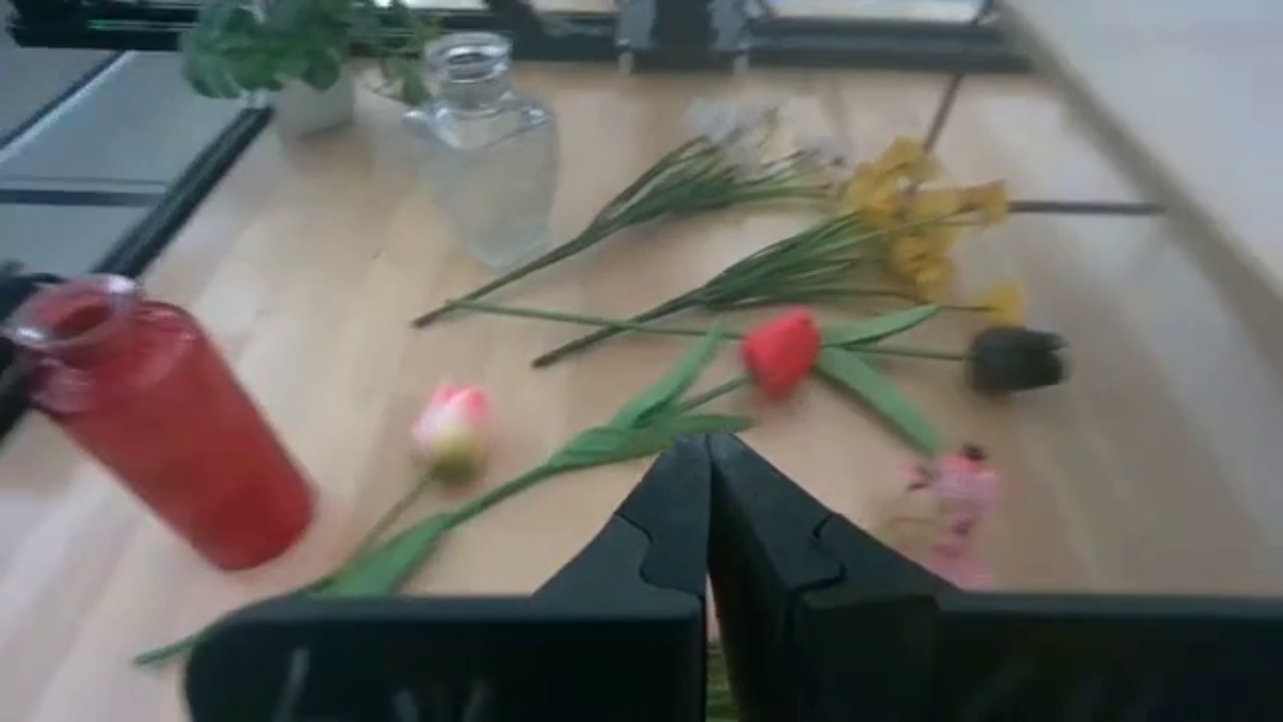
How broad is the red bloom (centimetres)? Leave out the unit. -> 4.1
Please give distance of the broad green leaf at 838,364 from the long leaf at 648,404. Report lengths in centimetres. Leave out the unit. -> 10.9
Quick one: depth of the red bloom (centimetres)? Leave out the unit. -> 32.5
